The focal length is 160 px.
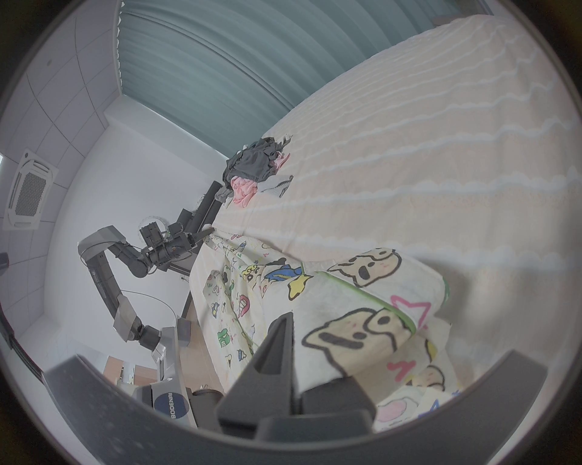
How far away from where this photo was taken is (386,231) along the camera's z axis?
162mm

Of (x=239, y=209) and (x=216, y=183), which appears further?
(x=216, y=183)

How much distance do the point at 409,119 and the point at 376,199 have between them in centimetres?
17.4

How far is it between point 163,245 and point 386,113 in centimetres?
64.3

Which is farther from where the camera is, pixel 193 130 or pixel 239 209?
pixel 193 130

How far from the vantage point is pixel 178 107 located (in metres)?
1.499

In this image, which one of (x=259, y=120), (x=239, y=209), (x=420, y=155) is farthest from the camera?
(x=259, y=120)

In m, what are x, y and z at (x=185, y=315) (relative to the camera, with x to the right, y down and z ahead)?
(-1.885, 1.486, 2.274)

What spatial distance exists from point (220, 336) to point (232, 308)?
7.3 cm

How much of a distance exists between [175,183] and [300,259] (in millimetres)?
2738

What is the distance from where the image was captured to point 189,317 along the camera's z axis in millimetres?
2119

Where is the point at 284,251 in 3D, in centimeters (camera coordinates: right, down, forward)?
(-1.1, 3.5, 28.7)

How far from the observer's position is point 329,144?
0.348m

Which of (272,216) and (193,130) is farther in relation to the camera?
(193,130)

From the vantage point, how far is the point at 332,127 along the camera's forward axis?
15.16 inches

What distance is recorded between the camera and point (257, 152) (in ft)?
1.931

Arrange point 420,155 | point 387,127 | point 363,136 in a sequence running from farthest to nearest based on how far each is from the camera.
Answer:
point 363,136 > point 387,127 > point 420,155

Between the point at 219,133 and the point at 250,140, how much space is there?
1.629ft

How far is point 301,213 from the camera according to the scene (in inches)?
11.95

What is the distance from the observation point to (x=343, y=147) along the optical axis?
296mm

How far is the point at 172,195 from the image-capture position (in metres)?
2.114

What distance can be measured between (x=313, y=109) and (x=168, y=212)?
2573 millimetres

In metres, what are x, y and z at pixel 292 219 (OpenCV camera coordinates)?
(0.003, -0.025, 0.316)
